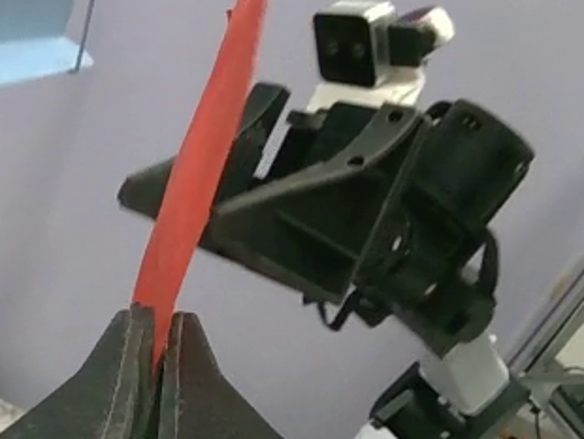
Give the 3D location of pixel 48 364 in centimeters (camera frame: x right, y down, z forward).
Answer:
(-30.6, 18.2, 89.2)

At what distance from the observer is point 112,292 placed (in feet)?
2.843

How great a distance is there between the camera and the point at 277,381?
925mm

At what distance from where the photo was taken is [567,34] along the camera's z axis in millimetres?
781

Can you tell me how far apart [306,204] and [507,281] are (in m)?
0.593

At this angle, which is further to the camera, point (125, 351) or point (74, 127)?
point (74, 127)

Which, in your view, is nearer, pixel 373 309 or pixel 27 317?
pixel 373 309

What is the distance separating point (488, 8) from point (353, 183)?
1.613 feet

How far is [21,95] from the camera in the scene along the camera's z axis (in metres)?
0.782

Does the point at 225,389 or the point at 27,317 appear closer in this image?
the point at 225,389

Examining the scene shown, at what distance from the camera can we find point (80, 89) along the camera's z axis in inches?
30.77

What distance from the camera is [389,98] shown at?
40.2 centimetres

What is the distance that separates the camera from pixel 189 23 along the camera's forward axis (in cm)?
76.0

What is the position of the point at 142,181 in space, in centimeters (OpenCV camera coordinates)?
(-7.2, -1.8, 35.1)

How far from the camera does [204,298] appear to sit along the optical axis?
2.897ft

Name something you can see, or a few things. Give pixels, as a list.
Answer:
- sheet (215,132)

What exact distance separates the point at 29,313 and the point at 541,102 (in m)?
0.626
